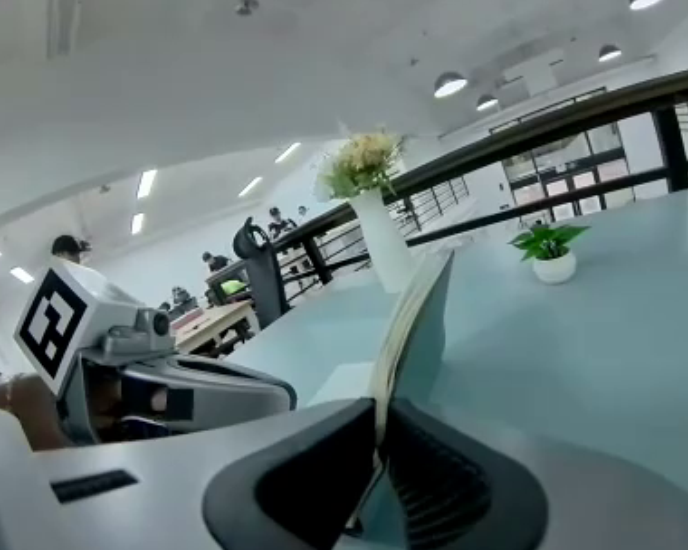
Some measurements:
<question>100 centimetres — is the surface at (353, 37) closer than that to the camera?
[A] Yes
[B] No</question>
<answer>B</answer>
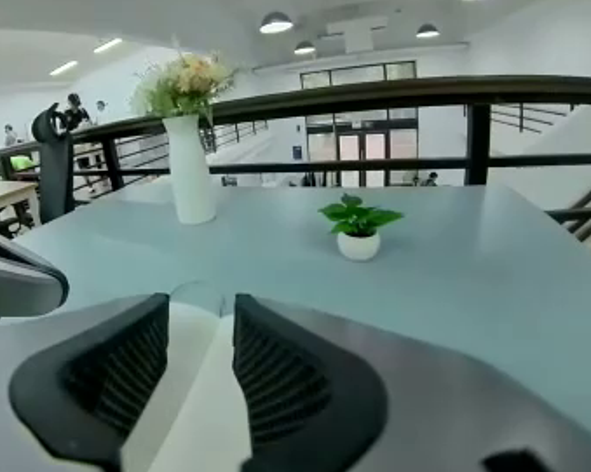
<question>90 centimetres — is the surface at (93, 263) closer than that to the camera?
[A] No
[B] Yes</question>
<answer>B</answer>
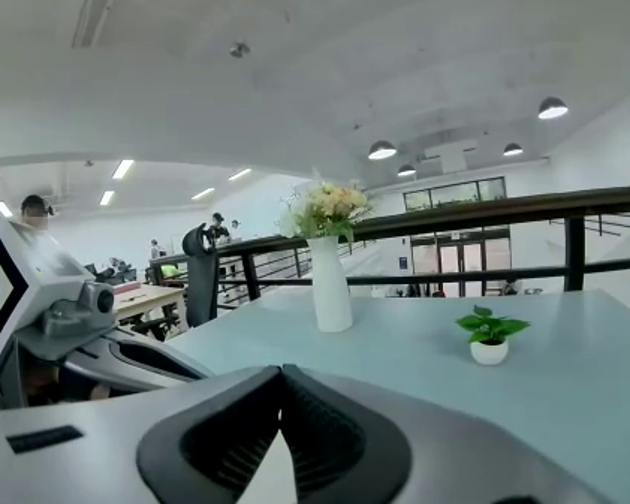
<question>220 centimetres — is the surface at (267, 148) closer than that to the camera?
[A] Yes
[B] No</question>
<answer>B</answer>
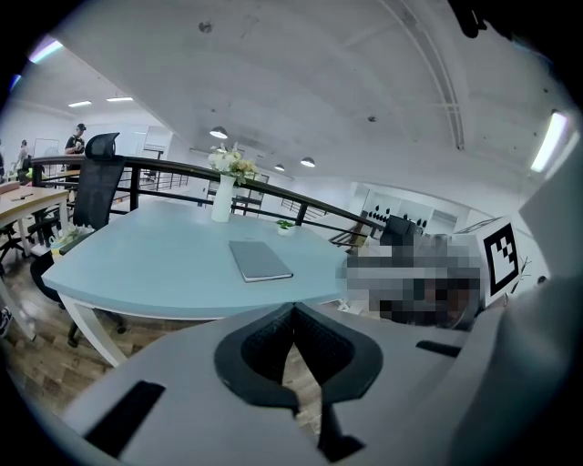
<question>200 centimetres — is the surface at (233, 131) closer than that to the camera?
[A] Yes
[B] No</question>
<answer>B</answer>
